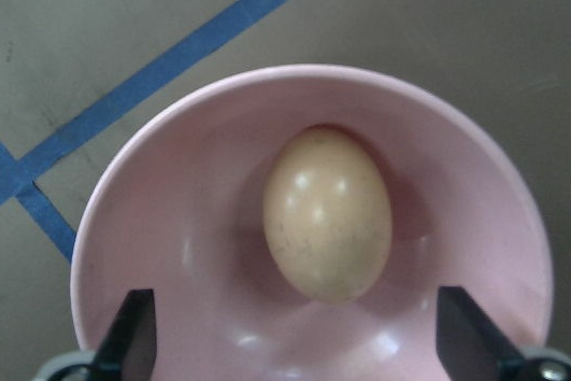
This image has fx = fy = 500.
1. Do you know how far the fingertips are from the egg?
~35 millimeters
